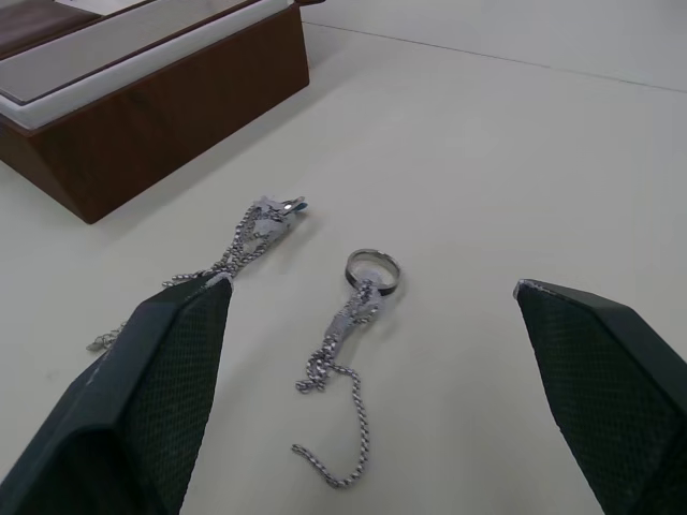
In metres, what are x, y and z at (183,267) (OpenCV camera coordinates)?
(-0.068, 0.005, 0.178)

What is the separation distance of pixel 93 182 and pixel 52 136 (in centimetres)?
2.7

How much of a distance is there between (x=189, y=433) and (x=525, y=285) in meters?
0.08

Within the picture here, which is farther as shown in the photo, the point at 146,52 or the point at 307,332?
the point at 146,52

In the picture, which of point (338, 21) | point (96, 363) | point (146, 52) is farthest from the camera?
point (338, 21)

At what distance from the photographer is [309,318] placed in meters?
0.15

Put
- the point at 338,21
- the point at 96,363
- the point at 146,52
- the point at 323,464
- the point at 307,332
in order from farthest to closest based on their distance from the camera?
the point at 338,21 > the point at 146,52 > the point at 307,332 > the point at 323,464 > the point at 96,363

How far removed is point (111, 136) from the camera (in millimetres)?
195

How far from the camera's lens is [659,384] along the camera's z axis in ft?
0.19

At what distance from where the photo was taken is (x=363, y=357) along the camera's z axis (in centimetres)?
14.2

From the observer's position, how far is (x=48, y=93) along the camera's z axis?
6.83 inches

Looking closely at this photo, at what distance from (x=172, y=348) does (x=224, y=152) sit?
0.19 meters

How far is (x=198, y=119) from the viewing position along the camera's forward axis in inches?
8.99

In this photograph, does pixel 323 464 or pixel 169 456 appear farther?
pixel 323 464

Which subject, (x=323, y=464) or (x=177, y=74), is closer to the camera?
(x=323, y=464)

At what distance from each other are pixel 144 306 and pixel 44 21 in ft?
0.81

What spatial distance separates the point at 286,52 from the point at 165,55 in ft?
0.27

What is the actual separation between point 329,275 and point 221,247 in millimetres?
52

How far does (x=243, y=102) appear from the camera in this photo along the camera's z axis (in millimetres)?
249

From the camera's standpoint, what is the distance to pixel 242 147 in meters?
0.24

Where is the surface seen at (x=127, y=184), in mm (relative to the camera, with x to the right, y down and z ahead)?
(-109, -36, 210)

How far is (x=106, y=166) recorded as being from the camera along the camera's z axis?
0.650ft

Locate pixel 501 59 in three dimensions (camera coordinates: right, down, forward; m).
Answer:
(0.111, -0.137, 0.289)
